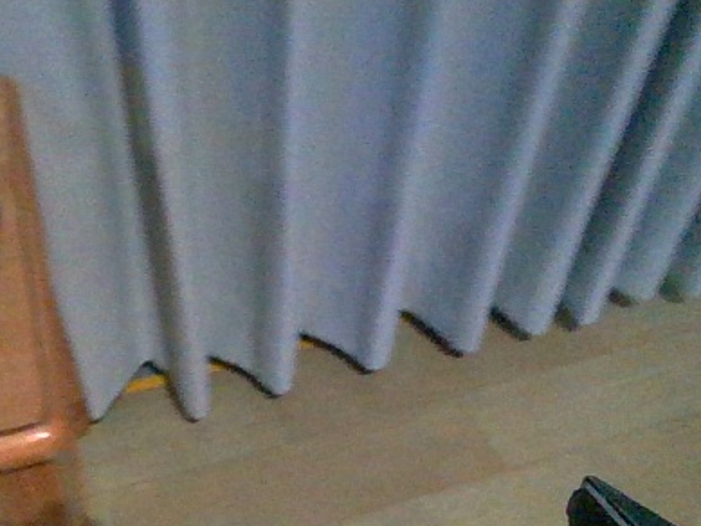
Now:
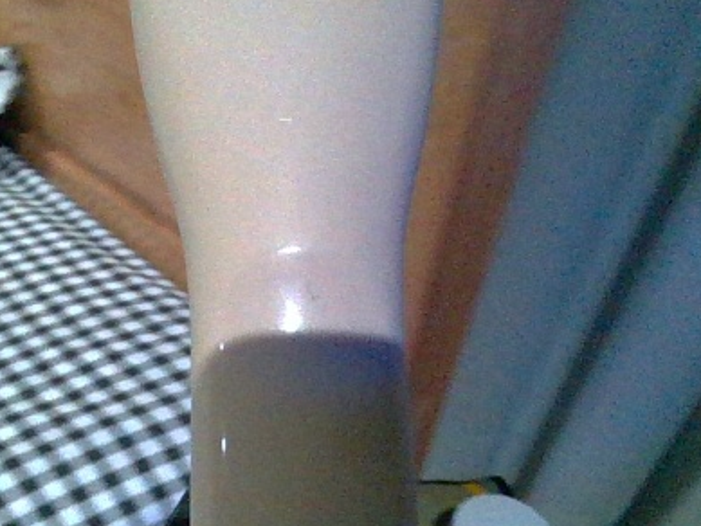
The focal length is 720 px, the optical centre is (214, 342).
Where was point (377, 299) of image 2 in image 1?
moved
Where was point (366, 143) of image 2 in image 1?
moved
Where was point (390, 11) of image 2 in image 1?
moved
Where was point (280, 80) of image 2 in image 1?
moved
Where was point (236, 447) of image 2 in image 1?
moved
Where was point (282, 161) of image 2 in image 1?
moved
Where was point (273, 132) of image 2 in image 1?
moved
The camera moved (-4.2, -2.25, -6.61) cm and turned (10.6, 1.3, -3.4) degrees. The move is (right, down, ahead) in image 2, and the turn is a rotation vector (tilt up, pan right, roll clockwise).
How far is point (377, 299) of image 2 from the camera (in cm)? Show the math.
Match in image 1: it moved, so can't triangulate
Estimated depth: about 7.8 cm
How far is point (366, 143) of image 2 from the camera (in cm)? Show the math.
Match in image 1: it moved, so can't triangulate
Estimated depth: about 8.3 cm
